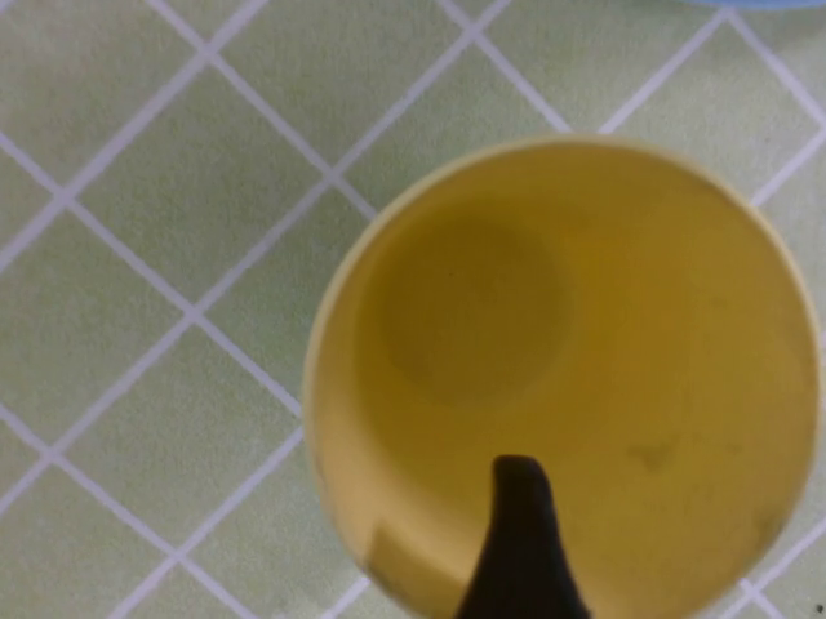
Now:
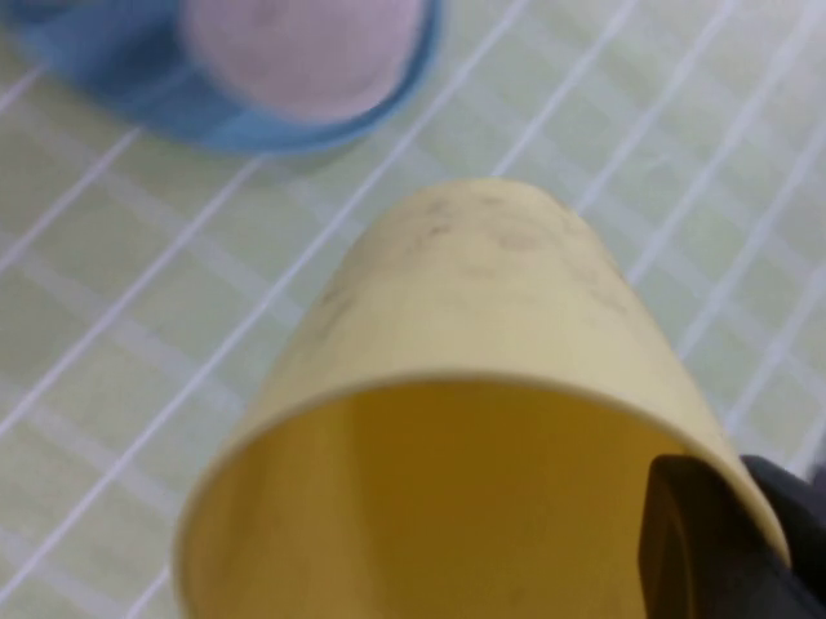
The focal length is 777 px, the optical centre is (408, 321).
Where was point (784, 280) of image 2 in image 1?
out of view
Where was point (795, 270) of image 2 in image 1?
out of view
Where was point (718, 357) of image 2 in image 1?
out of view
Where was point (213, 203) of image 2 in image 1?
[636, 87]
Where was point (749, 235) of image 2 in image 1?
out of view
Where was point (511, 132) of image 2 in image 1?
out of view
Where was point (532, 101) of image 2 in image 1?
out of view
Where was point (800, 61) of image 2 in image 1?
out of view
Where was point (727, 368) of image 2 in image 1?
out of view
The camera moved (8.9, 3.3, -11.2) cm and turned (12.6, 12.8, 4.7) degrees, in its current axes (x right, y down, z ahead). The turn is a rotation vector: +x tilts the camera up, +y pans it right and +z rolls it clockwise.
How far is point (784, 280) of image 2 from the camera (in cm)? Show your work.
Same point in image 1: out of view, so can't triangulate
Estimated depth ~ 40.7 cm
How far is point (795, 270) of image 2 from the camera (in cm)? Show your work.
Same point in image 1: out of view, so can't triangulate
Estimated depth ~ 40.9 cm
